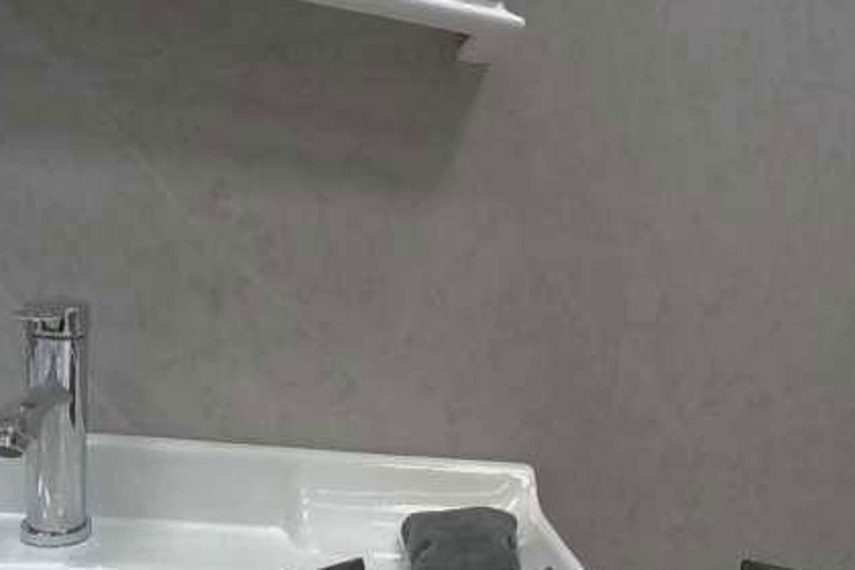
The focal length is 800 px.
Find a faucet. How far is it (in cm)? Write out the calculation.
Location: (51, 351)
Edges: (33, 304), (36, 544)
Size in pixels = sqrt((36 - 33)^2 + (544 - 304)^2) = 240 px
Physical size: about 19.2 cm
Depth = focal length * physical size / size in pixels = 800 * 19.2 / 240 = 64.0 cm
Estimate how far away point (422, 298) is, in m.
0.741
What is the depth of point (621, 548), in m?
0.842
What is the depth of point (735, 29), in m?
0.763
